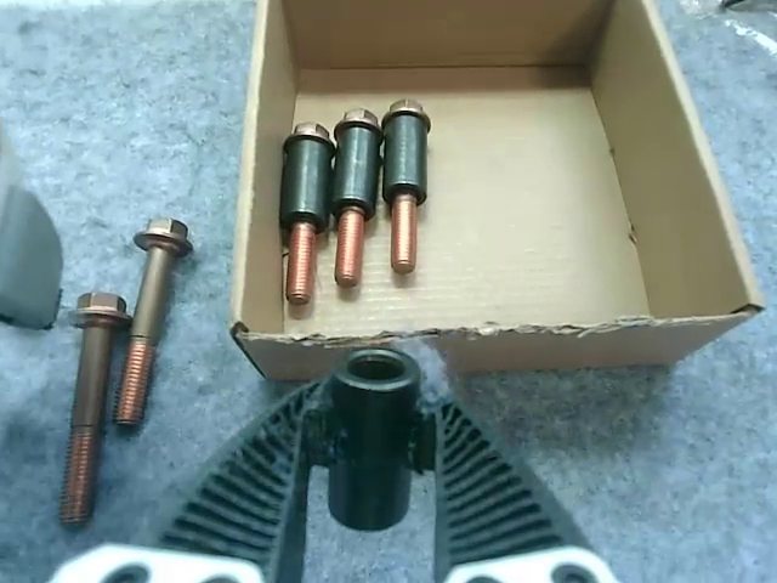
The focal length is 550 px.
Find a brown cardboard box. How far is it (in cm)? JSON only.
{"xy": [580, 242], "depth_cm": 22.3}
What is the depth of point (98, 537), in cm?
17.2
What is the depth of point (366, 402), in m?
0.108
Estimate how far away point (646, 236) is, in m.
0.215
